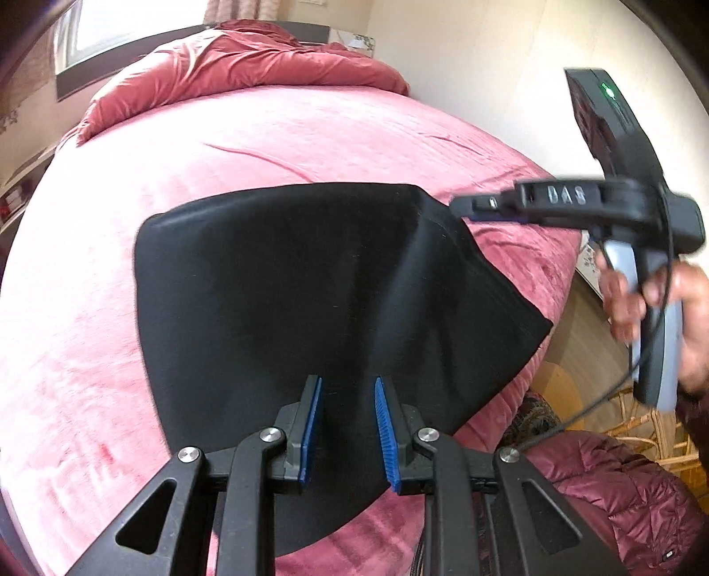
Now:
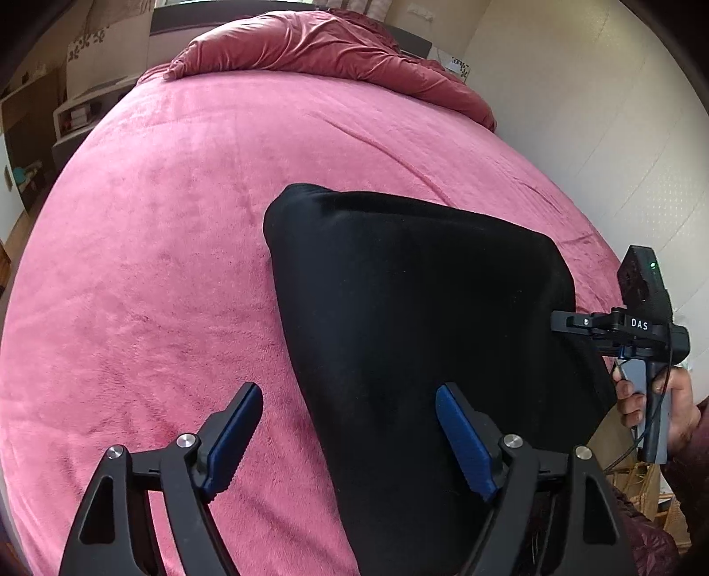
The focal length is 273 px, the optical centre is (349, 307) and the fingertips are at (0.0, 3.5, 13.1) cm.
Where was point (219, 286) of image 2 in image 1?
[114, 330]
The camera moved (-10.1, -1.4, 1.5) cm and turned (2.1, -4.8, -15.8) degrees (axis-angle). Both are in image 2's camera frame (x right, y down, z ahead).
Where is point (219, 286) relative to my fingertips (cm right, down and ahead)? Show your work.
In image 1: (114, 330)
Lens distortion: too large to triangulate
Depth: about 17.5 cm
Right of the camera: about -9.1 cm
Down from the camera: about -1.5 cm
From the fingertips = (right, down, depth) - fingertips = (-9.1, -1.5, 17.5) - (0.0, 3.5, 13.1) = (-9.1, -5.0, 4.4) cm
Between the fingers? no
